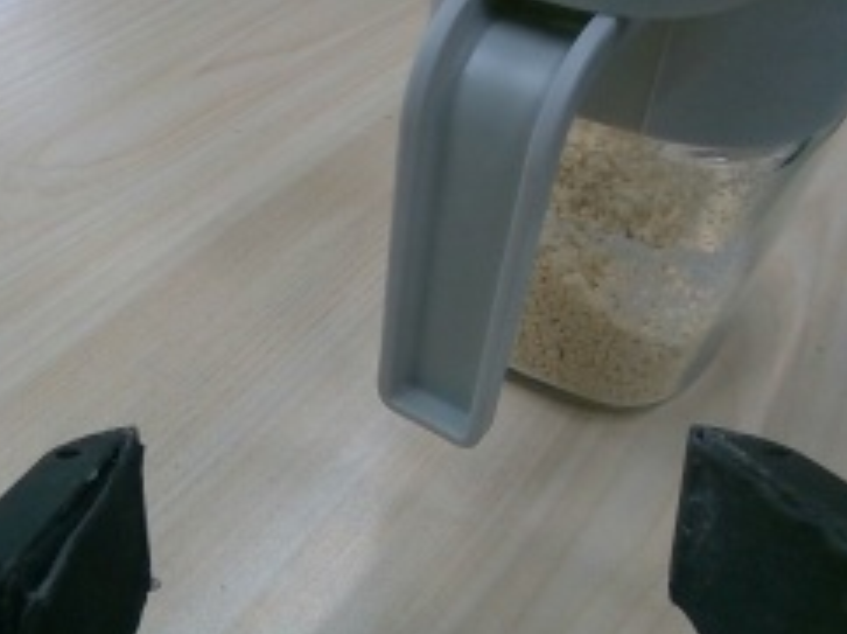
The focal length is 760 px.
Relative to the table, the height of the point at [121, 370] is 0.000 metres.
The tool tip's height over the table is 0.042 metres.
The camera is 0.136 metres above the table.
